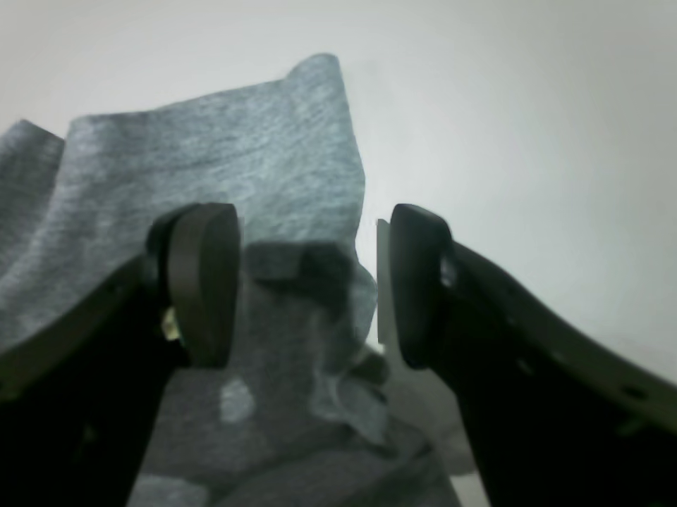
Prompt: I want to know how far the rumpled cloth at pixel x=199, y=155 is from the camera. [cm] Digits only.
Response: 12.6

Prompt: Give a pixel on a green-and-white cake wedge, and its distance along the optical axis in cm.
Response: Not in frame.

